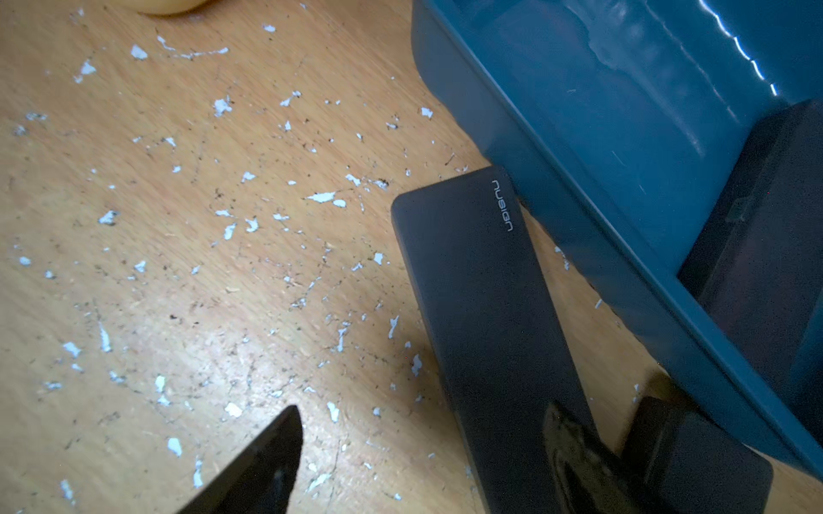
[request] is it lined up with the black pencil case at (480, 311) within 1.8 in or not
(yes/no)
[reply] yes
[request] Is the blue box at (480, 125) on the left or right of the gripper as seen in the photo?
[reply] right
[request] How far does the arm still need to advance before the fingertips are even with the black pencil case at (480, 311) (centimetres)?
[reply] 6.4 cm
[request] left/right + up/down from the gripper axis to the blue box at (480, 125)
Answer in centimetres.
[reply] right: 3.1 cm, up: 7.6 cm
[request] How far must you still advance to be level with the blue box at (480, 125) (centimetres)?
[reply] 11.4 cm
